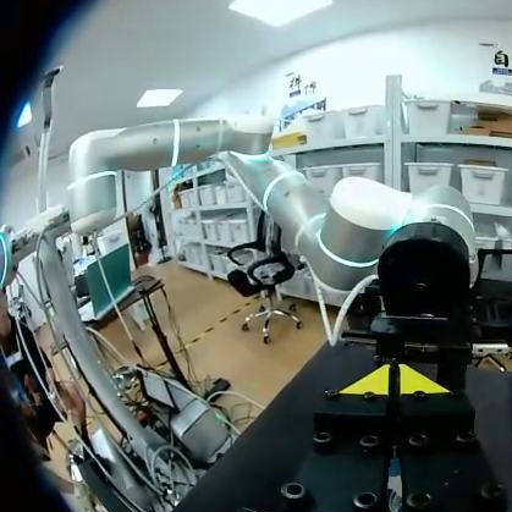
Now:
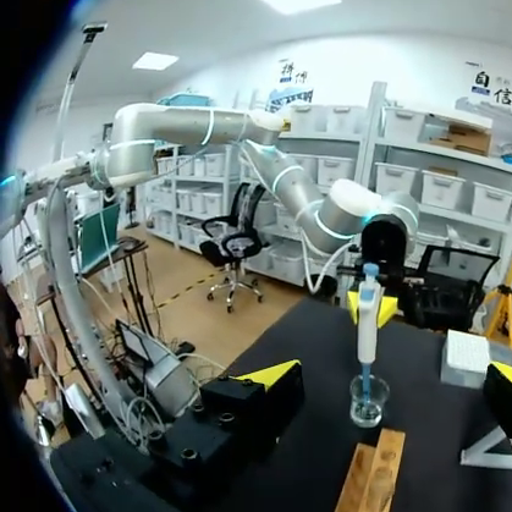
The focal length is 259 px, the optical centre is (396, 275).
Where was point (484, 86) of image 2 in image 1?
[505, 66]
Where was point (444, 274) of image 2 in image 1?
[497, 278]
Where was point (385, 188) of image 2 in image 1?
[420, 189]
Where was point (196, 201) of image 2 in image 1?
[222, 229]
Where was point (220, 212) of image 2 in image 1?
[248, 238]
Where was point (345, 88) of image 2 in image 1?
[358, 91]
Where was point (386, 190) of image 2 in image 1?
[421, 190]
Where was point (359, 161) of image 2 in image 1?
[387, 164]
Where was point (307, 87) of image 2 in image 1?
[319, 97]
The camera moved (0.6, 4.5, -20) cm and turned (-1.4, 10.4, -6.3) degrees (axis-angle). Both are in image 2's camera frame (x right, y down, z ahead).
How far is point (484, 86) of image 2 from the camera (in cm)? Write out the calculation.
Match in image 1: (505, 66)
Lens distortion: too large to triangulate
Estimated depth ≈ 169.3 cm
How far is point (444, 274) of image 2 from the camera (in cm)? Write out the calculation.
Match in image 1: (497, 278)
Lens distortion: too large to triangulate
Estimated depth ≈ 153.7 cm
